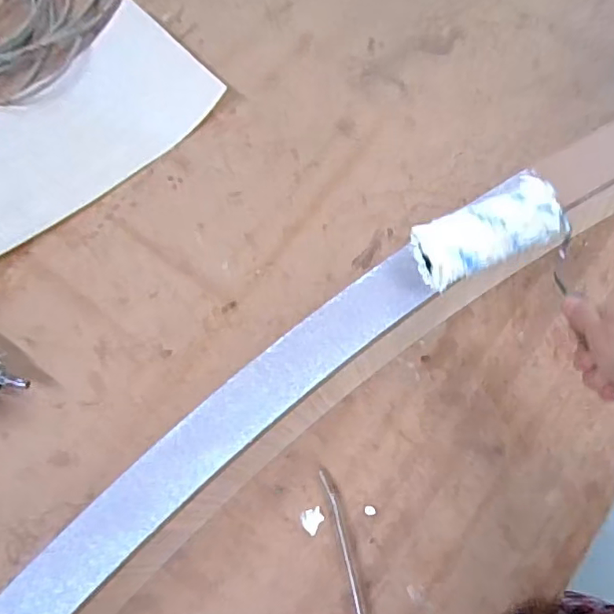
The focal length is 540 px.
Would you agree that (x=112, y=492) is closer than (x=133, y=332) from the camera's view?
Yes

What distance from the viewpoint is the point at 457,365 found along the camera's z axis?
0.597 m

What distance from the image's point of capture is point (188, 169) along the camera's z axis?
75.4 centimetres

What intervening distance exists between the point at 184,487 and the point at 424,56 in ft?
2.093

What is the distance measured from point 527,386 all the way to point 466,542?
0.594 ft

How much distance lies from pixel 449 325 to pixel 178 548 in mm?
380

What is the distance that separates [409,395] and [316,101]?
423 millimetres

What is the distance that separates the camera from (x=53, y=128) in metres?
0.806

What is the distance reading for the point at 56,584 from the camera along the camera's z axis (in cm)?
48.6

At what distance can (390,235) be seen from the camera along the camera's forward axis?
0.671m

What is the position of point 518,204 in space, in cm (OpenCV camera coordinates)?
(19.8, -9.3, 49.1)

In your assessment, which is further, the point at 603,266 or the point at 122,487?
the point at 603,266

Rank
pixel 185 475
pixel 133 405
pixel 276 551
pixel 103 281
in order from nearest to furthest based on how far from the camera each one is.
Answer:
pixel 185 475 < pixel 276 551 < pixel 133 405 < pixel 103 281

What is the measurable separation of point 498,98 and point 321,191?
0.884 feet

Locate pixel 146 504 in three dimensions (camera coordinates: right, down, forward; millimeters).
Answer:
(-138, 178, 492)

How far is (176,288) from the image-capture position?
27.02 inches

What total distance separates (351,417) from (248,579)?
19.6 cm

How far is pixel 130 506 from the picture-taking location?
49.6 cm

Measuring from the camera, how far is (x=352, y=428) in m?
0.587

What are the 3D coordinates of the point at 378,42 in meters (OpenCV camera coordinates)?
(0.107, -0.366, 0.793)

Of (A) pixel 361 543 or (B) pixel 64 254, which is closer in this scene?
(A) pixel 361 543

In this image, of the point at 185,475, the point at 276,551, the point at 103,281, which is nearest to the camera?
the point at 185,475

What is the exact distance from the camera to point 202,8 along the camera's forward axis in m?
0.853
